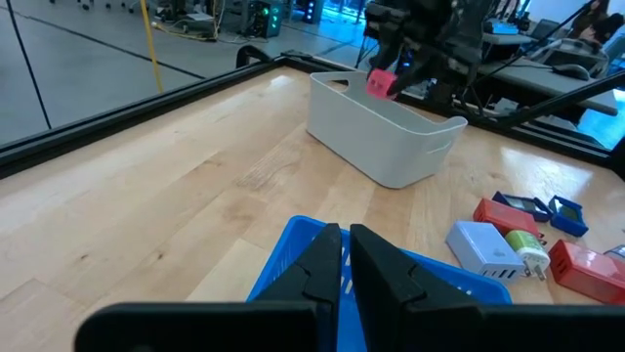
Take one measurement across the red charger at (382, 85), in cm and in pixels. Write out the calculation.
Actual size ≈ 3.9 cm
Endpoints: (379, 98), (386, 71)
Size in the image = √((386 − 379)² + (98 − 71)²) = 28 px
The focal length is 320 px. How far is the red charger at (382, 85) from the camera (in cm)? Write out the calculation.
Distance from the camera = focal length × actual size / size in the image = 320 × 3.9 / 28 = 44.6 cm
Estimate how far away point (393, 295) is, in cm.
6.4
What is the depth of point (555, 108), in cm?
65.0
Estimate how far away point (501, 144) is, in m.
0.640
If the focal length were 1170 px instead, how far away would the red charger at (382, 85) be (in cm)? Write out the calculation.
Distance from the camera = focal length × actual size / size in the image = 1170 × 3.9 / 28 = 163.0 cm
